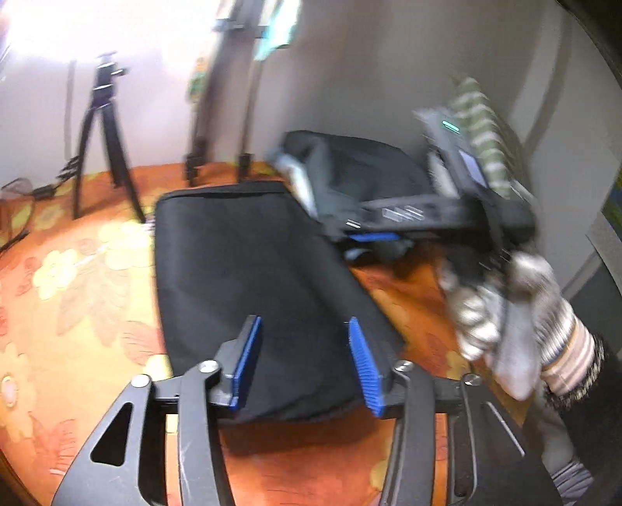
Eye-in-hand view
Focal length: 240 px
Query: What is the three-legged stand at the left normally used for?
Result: It is normally used to hold a camera or similar device steady.
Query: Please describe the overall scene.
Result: A flat black fabric item lies on an orange, flower-patterned surface, with gripper jaws bearing blue pads in the foreground. A small black tripod stands at the left, and a dark bundle of fabric rests toward the back. At the right, a gloved hand is beside a blurred dark handheld device, with a light-coloured wall behind.
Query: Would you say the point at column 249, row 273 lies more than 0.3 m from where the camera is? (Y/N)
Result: N
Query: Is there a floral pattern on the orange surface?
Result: Yes, the orange surface is decorated with a floral pattern.
